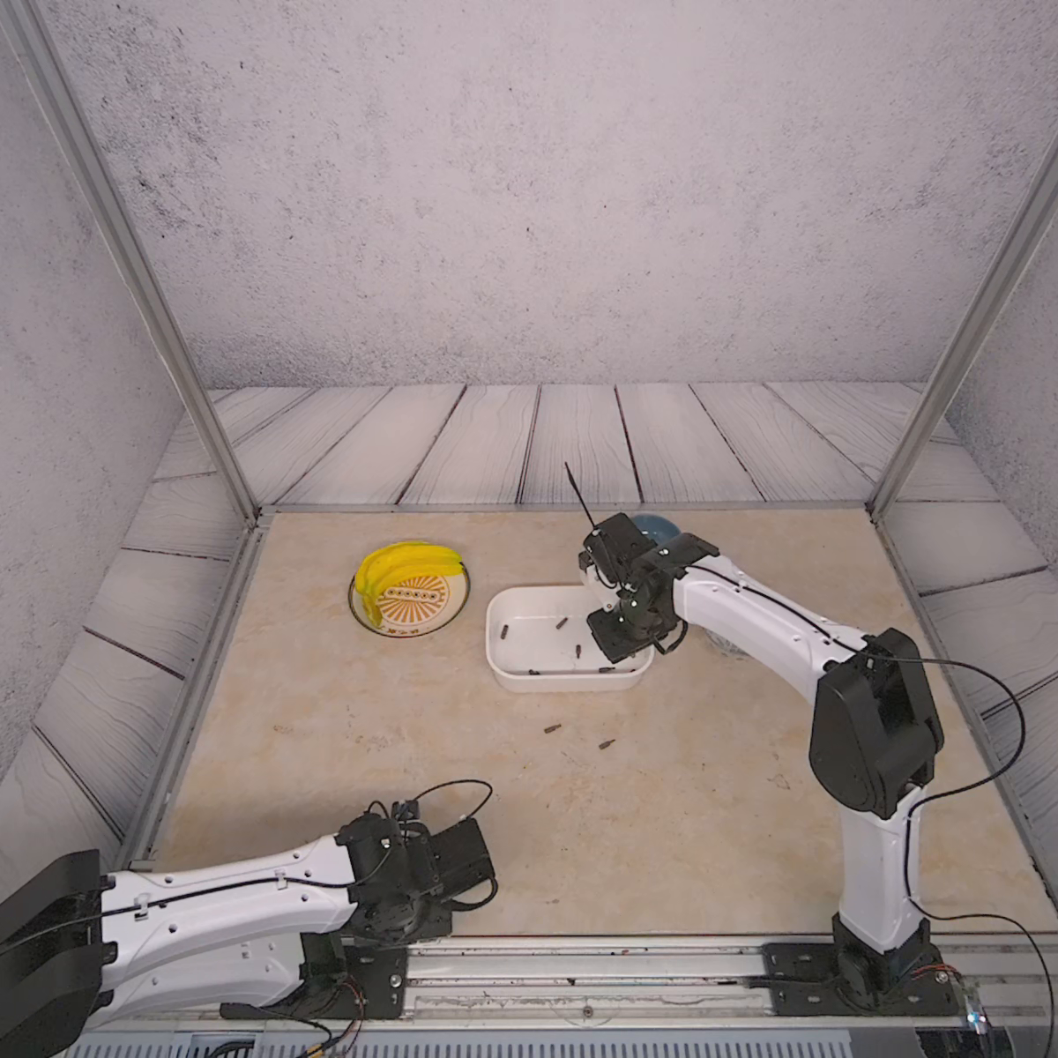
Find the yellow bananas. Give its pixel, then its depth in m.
(381, 567), 1.075 m
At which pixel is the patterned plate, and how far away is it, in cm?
(410, 607), 108.3 cm
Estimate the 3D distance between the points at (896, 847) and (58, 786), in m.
0.882
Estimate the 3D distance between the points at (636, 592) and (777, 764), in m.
0.403
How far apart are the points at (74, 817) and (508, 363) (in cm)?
84.0
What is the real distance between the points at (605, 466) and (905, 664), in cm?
73.2
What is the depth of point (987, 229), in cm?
89.5
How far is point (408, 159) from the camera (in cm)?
83.2
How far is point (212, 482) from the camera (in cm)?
116.3
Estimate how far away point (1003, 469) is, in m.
0.951
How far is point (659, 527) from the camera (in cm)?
115.2
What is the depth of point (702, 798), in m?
0.885
